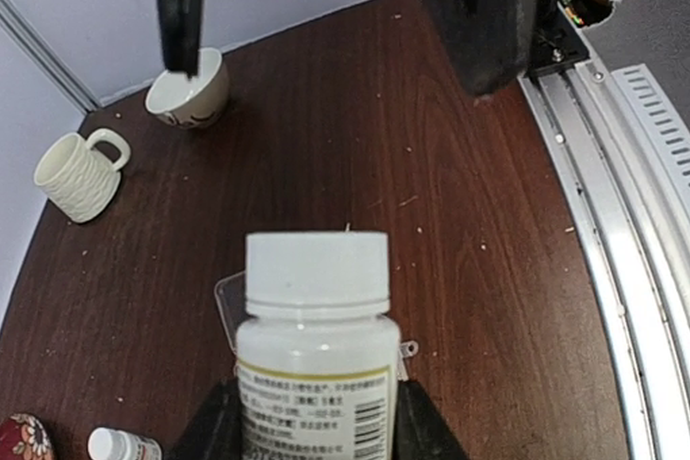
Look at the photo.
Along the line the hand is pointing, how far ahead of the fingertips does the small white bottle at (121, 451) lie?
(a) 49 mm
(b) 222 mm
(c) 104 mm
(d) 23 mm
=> c
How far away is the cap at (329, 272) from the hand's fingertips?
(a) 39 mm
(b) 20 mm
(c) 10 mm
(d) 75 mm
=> a
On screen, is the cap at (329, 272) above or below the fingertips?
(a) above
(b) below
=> a
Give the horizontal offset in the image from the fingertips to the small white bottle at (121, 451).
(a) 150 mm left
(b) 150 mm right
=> a
